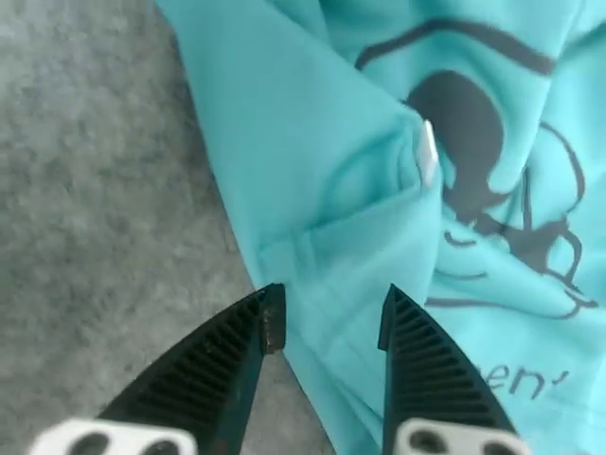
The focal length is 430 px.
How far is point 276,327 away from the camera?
0.406 ft

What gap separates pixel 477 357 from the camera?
0.557 ft

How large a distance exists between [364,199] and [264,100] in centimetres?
3.9

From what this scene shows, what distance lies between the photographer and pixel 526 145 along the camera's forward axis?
0.13 m

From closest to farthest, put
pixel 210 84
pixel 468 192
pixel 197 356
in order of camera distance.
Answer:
pixel 197 356 < pixel 210 84 < pixel 468 192

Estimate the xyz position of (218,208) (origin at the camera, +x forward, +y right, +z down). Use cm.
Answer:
(14.3, -3.2, -0.7)

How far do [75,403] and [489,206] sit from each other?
6.22 inches

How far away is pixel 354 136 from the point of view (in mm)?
119

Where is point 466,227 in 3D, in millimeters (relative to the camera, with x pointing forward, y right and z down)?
(145, 52, 0)

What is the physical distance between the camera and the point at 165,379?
0.294 feet

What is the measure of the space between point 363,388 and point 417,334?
0.136 feet

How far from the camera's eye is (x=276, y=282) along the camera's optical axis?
5.23 inches

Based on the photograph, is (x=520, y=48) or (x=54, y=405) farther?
(x=54, y=405)

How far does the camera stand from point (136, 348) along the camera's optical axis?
14.9 centimetres

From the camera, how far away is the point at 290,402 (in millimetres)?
170

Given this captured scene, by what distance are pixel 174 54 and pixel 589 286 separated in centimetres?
16.9

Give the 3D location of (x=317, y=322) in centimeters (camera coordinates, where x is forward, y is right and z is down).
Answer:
(13.2, 0.2, 2.9)

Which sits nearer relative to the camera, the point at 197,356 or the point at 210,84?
the point at 197,356

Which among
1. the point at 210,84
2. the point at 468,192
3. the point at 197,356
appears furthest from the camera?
the point at 468,192

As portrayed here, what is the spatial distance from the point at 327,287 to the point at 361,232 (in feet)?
0.07

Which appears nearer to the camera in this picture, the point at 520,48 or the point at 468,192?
the point at 520,48

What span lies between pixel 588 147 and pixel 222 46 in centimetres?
12.7

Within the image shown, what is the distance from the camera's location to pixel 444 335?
4.10 inches
